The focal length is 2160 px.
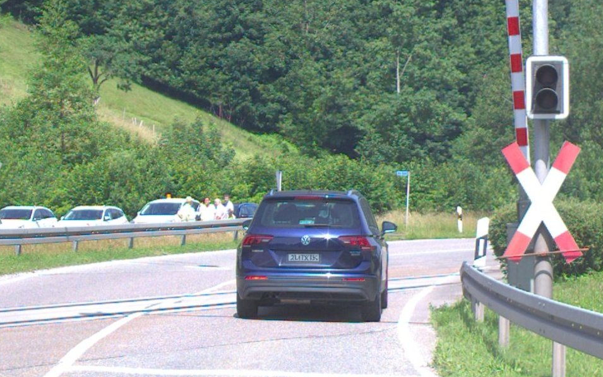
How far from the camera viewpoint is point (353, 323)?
26.6 metres

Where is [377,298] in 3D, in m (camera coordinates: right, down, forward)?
(0.91, 1.31, 25.88)

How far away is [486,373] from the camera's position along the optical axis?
1868 centimetres

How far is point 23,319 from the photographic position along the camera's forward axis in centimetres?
2574

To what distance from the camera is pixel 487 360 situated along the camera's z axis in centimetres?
1983

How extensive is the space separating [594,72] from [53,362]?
6.73 meters

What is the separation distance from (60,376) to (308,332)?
667 centimetres

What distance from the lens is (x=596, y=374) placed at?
17.3 meters

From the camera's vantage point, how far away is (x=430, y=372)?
1994 centimetres

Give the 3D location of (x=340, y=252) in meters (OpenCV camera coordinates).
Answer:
(0.47, 0.76, 25.87)

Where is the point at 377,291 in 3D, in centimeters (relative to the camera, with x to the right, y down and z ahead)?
(91, 122, 2583)

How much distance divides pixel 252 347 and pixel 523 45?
435 cm

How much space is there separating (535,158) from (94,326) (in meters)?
5.73

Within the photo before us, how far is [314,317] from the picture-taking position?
2770 cm

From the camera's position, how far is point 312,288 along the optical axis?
84.5ft

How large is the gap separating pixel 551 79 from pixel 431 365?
10.9 ft

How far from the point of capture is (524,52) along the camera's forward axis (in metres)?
23.3

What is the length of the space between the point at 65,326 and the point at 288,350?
3883 mm
